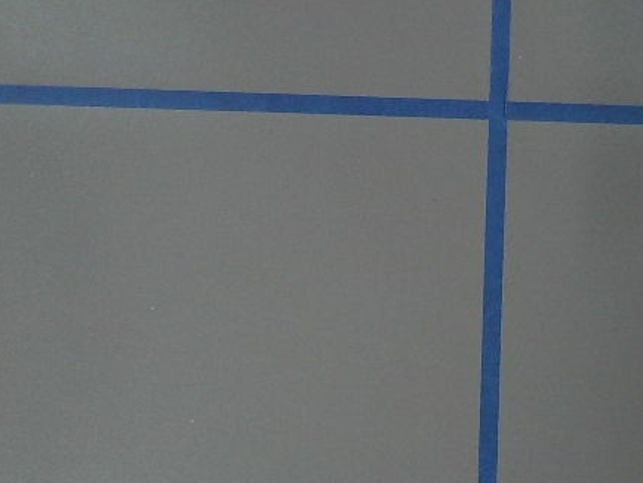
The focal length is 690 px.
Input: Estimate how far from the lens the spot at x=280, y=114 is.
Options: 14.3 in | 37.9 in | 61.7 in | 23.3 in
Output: 14.3 in
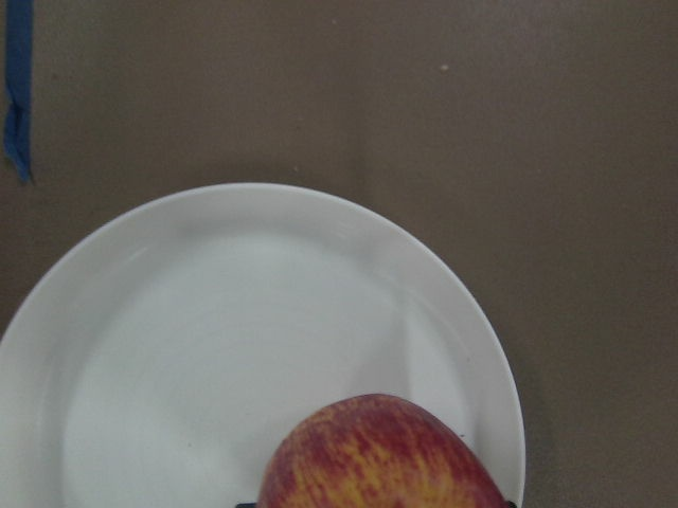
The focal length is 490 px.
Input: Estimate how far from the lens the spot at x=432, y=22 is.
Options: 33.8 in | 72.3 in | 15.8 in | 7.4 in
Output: 7.4 in
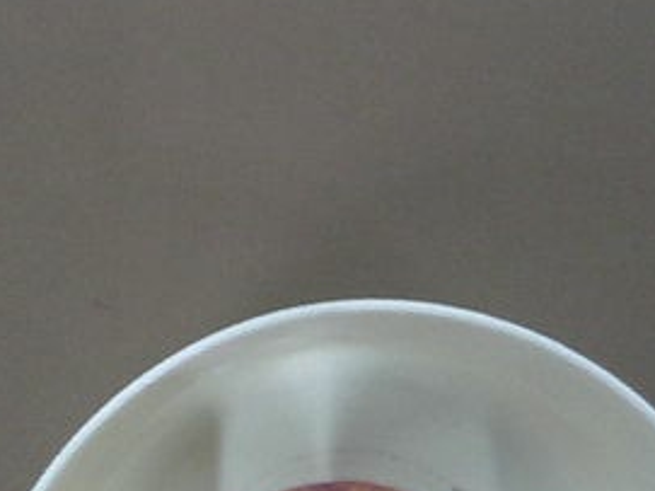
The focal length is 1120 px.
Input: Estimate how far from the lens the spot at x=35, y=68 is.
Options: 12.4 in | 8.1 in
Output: 8.1 in
